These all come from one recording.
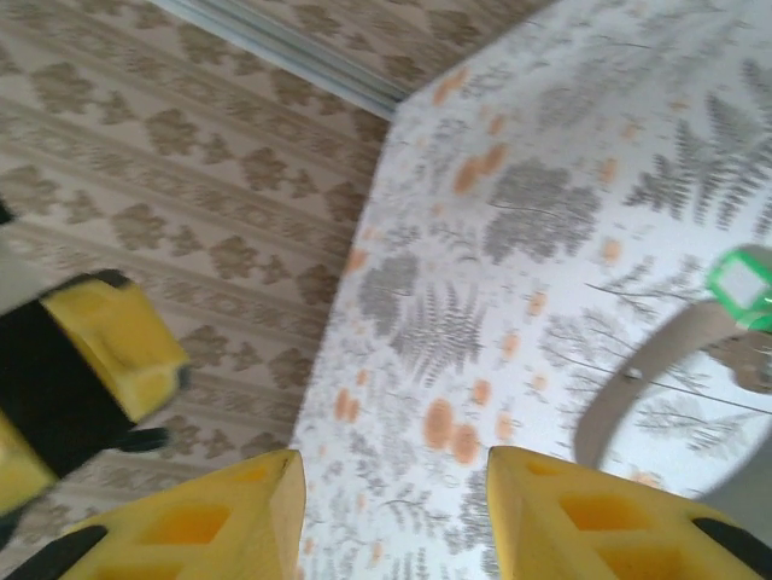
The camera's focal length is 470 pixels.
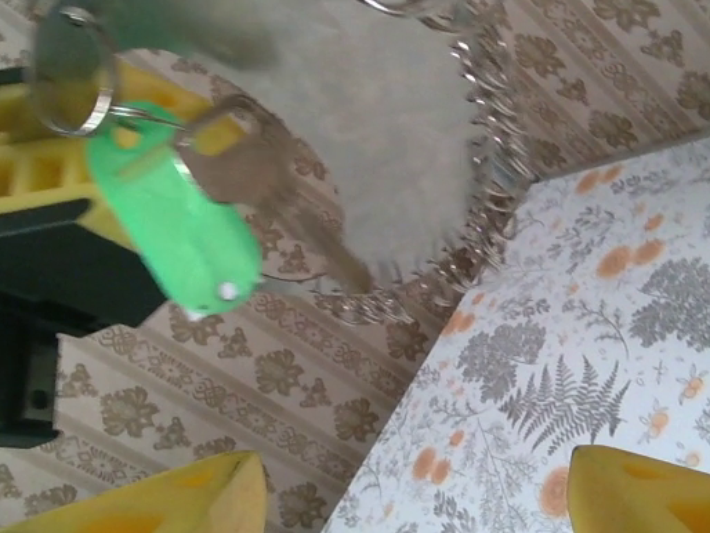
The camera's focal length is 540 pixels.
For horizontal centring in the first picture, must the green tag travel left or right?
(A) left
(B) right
(A) left
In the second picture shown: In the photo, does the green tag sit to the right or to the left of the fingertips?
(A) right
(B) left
(B) left
